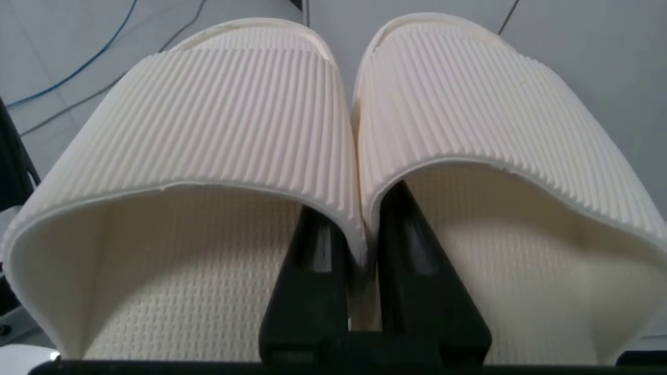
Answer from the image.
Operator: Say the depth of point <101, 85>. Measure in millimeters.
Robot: 925
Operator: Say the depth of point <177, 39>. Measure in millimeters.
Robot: 989
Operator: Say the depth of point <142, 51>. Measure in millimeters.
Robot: 961
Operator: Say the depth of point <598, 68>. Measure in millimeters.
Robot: 386
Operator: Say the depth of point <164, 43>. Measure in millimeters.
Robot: 980
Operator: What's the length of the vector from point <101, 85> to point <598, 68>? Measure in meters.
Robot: 1.085
